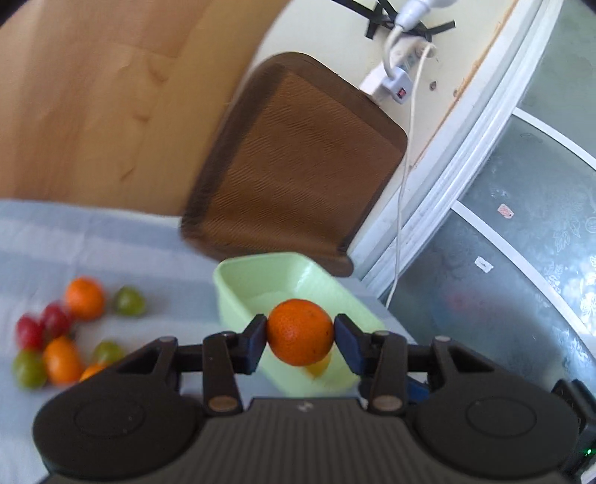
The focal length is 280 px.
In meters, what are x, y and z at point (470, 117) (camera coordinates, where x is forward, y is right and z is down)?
(0.490, 0.375, -0.313)

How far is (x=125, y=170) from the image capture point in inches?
11.33

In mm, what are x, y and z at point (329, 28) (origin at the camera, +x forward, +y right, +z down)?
(290, 34, -317)

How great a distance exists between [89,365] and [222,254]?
0.857ft

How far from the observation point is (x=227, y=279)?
0.923 ft

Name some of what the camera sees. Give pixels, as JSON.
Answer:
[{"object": "pale green basket", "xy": [238, 294]}, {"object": "glass door", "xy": [522, 261]}]

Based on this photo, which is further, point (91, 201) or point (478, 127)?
point (478, 127)

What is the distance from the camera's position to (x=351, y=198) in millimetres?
523

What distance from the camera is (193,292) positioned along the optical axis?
30.7 centimetres

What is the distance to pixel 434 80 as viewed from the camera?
17.32 inches

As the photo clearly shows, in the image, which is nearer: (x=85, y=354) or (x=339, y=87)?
(x=85, y=354)

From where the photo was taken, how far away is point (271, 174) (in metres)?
0.393

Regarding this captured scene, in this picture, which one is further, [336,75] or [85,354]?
[336,75]

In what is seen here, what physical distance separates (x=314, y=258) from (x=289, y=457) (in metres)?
0.494

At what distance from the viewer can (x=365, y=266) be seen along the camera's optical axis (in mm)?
666

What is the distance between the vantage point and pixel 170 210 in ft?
1.189

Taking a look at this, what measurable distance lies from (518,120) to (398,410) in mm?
654

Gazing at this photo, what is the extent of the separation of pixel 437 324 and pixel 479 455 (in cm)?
57.7
